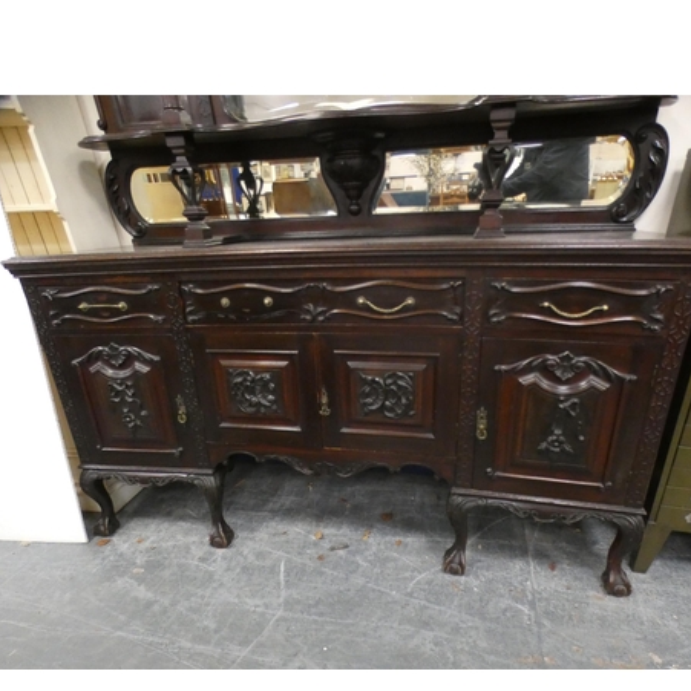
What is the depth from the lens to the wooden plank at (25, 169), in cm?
151.3
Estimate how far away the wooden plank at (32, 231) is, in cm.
165.4
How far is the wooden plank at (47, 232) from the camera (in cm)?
165.0
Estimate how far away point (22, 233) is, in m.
1.657
